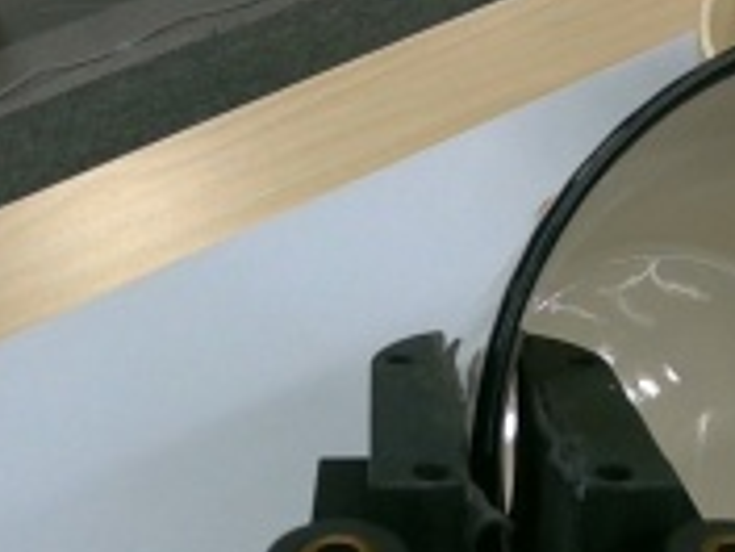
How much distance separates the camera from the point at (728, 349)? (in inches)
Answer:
6.3
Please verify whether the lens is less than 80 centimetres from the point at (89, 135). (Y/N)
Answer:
N.
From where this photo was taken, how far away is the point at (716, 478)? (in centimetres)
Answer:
16.1
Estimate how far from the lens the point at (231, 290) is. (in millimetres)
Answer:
285
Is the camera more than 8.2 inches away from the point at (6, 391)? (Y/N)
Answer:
Y.
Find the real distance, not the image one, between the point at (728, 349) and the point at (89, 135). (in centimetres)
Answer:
139.9
